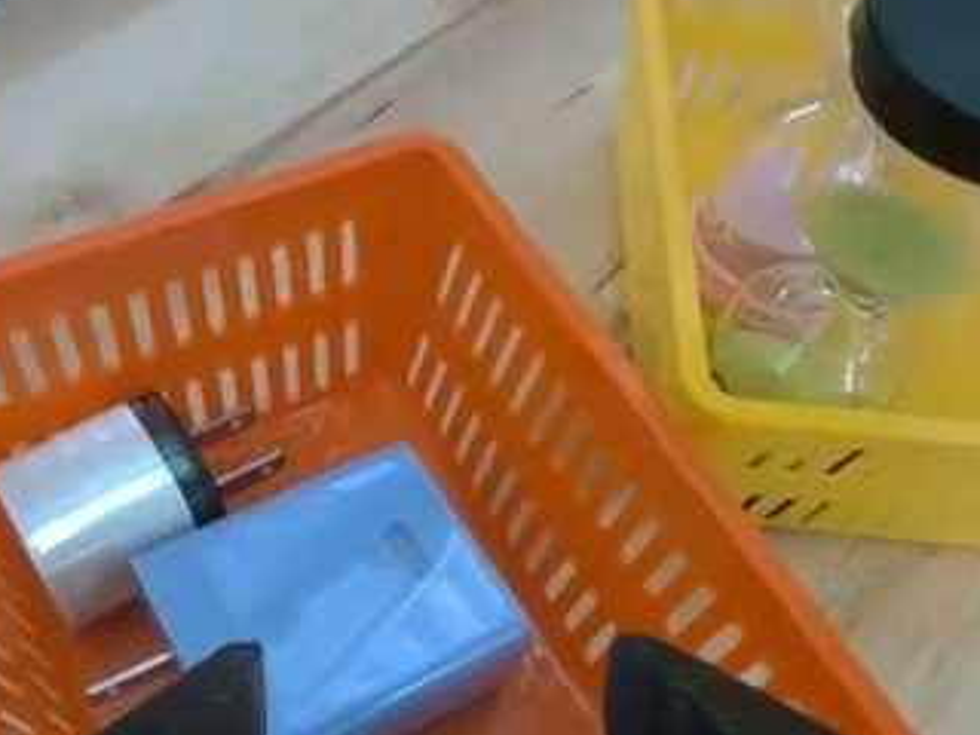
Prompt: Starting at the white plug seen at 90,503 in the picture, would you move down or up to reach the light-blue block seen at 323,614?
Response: down

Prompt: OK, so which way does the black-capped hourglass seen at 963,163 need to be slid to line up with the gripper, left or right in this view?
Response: left

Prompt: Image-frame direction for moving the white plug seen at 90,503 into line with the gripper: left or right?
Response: right

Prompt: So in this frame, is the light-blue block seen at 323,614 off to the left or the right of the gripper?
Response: left

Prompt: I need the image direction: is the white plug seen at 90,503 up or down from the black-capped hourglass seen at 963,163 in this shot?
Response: down

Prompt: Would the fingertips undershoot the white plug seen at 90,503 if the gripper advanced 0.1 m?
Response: no

